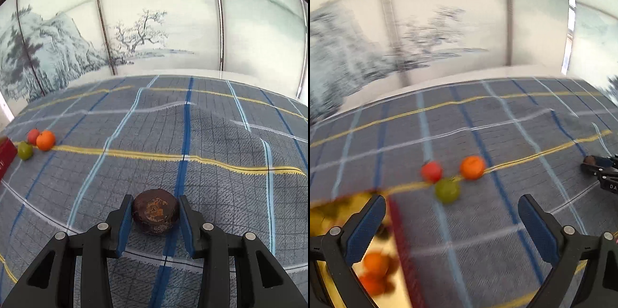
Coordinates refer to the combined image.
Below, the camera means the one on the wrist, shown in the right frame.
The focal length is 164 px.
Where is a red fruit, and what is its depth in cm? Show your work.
Pixel: (431, 172)
Edges: (422, 179), (440, 165)
Apparent span = sqrt((440 - 422)^2 + (179 - 165)^2) = 23 px
Actual span ≈ 3.7 cm
Depth = focal length * actual span / apparent span = 164 * 3.7 / 23 = 26.4 cm
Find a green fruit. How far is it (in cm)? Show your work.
Pixel: (447, 190)
Edges: (434, 190), (460, 190)
Apparent span = 460 - 434 = 26 px
Actual span ≈ 3.7 cm
Depth = focal length * actual span / apparent span = 164 * 3.7 / 26 = 23.3 cm
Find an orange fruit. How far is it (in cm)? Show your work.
Pixel: (472, 167)
Edges: (459, 167), (486, 167)
Apparent span = 486 - 459 = 27 px
Actual span ≈ 4.3 cm
Depth = focal length * actual span / apparent span = 164 * 4.3 / 27 = 26.1 cm
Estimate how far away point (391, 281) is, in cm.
16.1
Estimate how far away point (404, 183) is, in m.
0.271
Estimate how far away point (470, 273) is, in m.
0.167
